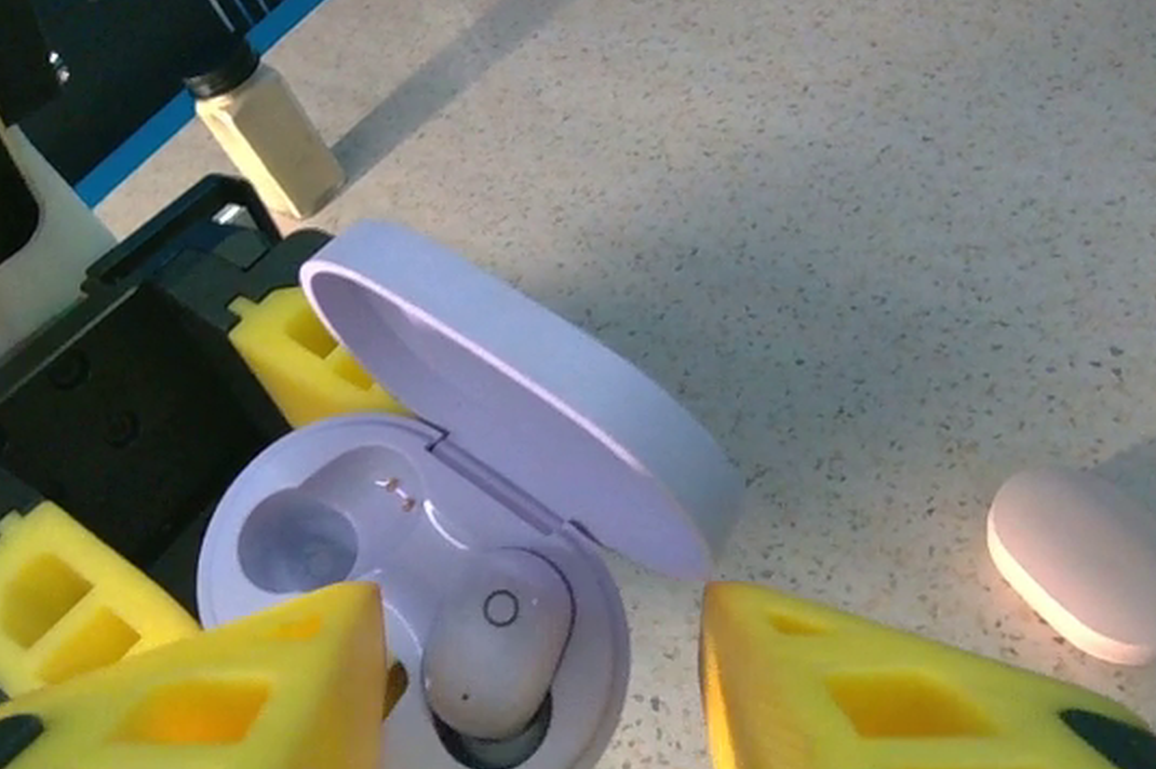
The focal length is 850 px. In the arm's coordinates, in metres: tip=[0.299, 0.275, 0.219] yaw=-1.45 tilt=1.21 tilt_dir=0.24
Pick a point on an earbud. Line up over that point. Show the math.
Earbud: pixel (489, 640)
Spot straight below the gripper: (550, 636)
Offset right in the image ≈ -0.006 m
Offset up in the image ≈ -0.001 m
Image right, in the arm's axes = (cos(yaw), sin(yaw)) = (cos(-1.45), sin(-1.45)) = (0.121, -0.993)
Image up, in the arm's axes = (-sin(yaw), cos(yaw)) = (0.993, 0.121)
Move = offset right × image right + offset up × image up = -0.006 × (0.121, -0.993) + (-0.001) × (0.993, 0.121) = (-0.002, 0.006) m
Target = tip + move = (0.299, 0.275) + (-0.002, 0.006) = (0.297, 0.281) m
Distance to move = √((-0.002)² + 0.006²) = 0.006 m
Already lined up (within 0.02 m)? 0.006 < 0.02, so yes
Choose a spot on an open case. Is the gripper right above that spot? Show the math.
Open case: pixel (506, 413)
Spot straight below the gripper: (550, 636)
Offset right in the image ≈ -0.004 m
Offset up in the image ≈ 0.028 m
Image right, in the arm's axes = (cos(yaw), sin(yaw)) = (cos(-1.45), sin(-1.45)) = (0.121, -0.993)
Image up, in the arm's axes = (-sin(yaw), cos(yaw)) = (0.993, 0.121)
Move = offset right × image right + offset up × image up = -0.004 × (0.121, -0.993) + 0.028 × (0.993, 0.121) = (0.027, 0.007) m
Target = tip + move = (0.299, 0.275) + (0.027, 0.007) = (0.326, 0.282) m
Distance to move = √(0.027² + 0.007²) = 0.028 m
Lined up (within 0.02 m)? 0.028 ≥ 0.02, so no
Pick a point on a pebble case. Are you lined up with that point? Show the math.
Pebble case: pixel (1094, 562)
Spot straight below the gripper: (550, 636)
Offset right in the image ≈ 0.110 m
Offset up in the image ≈ 0.071 m
Image right, in the arm's axes = (cos(yaw), sin(yaw)) = (cos(-1.45), sin(-1.45)) = (0.121, -0.993)
Image up, in the arm's axes = (-sin(yaw), cos(yaw)) = (0.993, 0.121)
Move = offset right × image right + offset up × image up = 0.110 × (0.121, -0.993) + 0.071 × (0.993, 0.121) = (0.084, -0.101) m
Target = tip + move = (0.299, 0.275) + (0.084, -0.101) = (0.383, 0.174) m
Distance to move = √(0.084² + (-0.101)²) = 0.131 m
Lined up (within 0.02 m)? 0.131 ≥ 0.02, so no
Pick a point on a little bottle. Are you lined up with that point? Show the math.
Little bottle: pixel (266, 145)
Spot straight below the gripper: (550, 636)
Offset right in the image ≈ -0.202 m
Offset up in the image ≈ 0.349 m
Image right, in the arm's axes = (cos(yaw), sin(yaw)) = (cos(-1.45), sin(-1.45)) = (0.121, -0.993)
Image up, in the arm's axes = (-sin(yaw), cos(yaw)) = (0.993, 0.121)
Move = offset right × image right + offset up × image up = -0.202 × (0.121, -0.993) + 0.349 × (0.993, 0.121) = (0.322, 0.243) m
Target = tip + move = (0.299, 0.275) + (0.322, 0.243) = (0.621, 0.518) m
Distance to move = √(0.322² + 0.243²) = 0.403 m
Lined up (within 0.02 m)? 0.403 ≥ 0.02, so no
